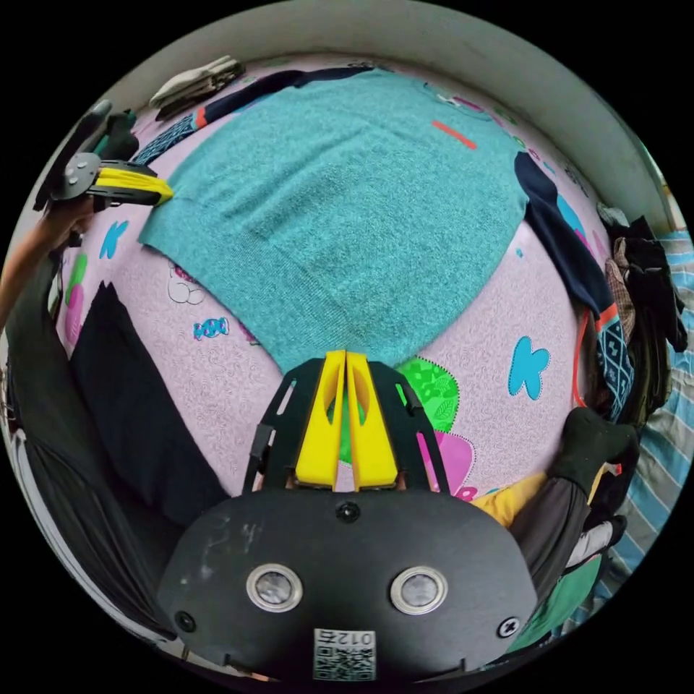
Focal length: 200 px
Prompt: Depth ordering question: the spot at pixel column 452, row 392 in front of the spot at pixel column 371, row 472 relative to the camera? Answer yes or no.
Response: No

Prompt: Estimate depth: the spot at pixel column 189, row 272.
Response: Maybe 20 centimetres.

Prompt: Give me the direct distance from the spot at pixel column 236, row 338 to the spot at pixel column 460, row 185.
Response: 37 centimetres

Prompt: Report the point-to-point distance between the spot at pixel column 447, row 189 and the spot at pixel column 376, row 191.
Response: About 11 centimetres.

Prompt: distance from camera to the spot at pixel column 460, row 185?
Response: Approximately 21 centimetres.

